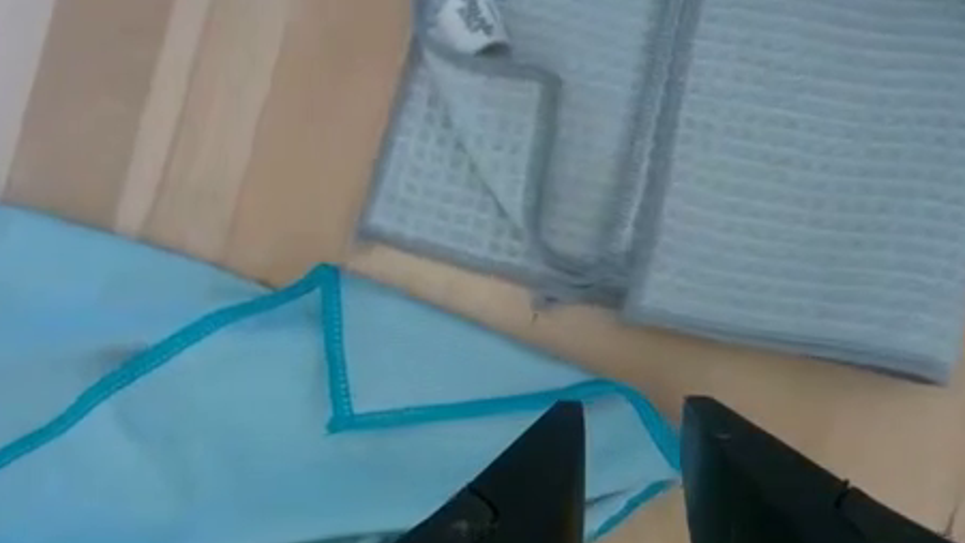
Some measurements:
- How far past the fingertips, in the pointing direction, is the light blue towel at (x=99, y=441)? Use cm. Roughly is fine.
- About 12 centimeters
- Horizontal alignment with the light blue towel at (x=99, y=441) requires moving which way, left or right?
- Left
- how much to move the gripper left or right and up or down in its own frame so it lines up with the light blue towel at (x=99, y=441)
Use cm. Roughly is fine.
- 18 centimeters to the left, 7 centimeters down
